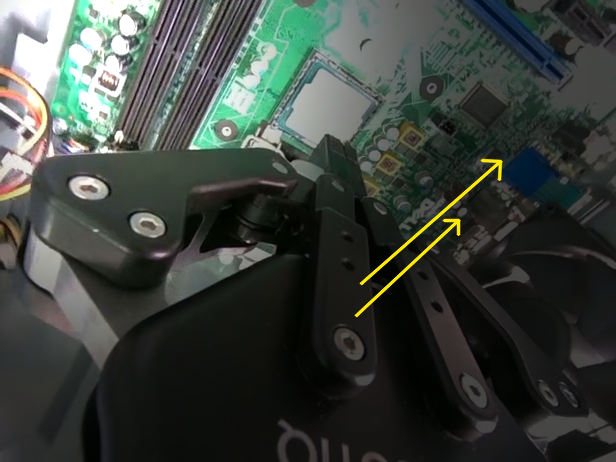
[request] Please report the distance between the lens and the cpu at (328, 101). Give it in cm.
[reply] 18.6
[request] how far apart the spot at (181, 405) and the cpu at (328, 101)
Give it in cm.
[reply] 16.2
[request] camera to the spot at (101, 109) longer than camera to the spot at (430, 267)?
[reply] yes
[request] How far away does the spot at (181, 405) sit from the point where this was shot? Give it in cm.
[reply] 5.2
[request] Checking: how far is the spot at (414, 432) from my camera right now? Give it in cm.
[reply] 6.6
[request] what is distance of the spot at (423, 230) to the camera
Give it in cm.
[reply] 24.0
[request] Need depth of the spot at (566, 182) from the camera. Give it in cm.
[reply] 19.5
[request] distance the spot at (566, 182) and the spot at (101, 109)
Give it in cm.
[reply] 24.0
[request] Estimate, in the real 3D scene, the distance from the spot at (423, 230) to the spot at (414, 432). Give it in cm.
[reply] 18.5
